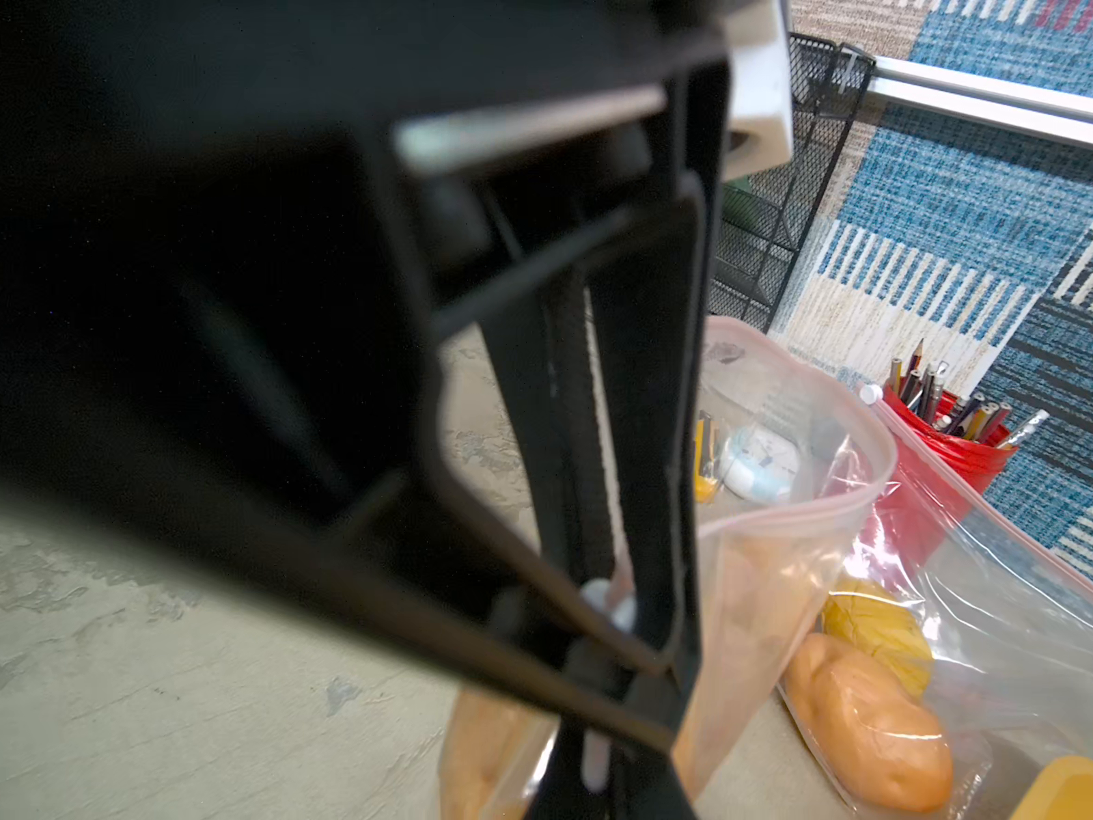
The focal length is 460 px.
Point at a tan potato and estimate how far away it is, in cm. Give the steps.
Location: (877, 736)
Endpoints: (828, 765), (905, 691)
Apparent size = √((905 − 828)² + (765 − 691)²) = 107 px
Physical size ≈ 5.8 cm
Distance from the camera = focal length × physical size / apparent size = 460 × 5.8 / 107 = 24.9 cm
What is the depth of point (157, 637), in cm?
24.4
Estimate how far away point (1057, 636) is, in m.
0.289
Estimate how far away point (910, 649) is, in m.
0.290
